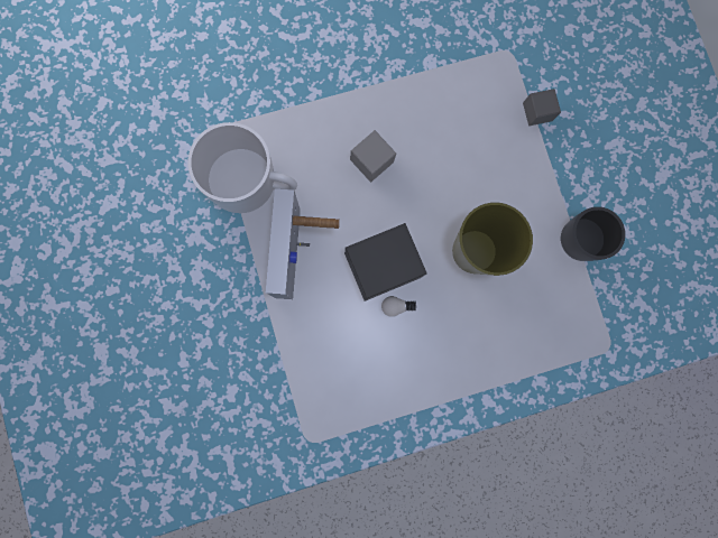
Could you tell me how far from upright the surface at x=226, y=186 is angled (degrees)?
90 degrees.
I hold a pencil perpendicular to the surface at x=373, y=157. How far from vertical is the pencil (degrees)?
0 degrees.
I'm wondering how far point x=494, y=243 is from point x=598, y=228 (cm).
14 centimeters.
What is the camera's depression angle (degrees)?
83 degrees.
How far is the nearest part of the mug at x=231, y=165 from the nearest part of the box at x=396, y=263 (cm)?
10 centimeters.
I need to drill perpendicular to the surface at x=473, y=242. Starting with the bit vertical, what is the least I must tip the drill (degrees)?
0 degrees.
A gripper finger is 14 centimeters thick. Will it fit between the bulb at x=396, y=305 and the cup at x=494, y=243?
No.
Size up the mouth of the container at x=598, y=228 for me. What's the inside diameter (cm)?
6 centimeters.
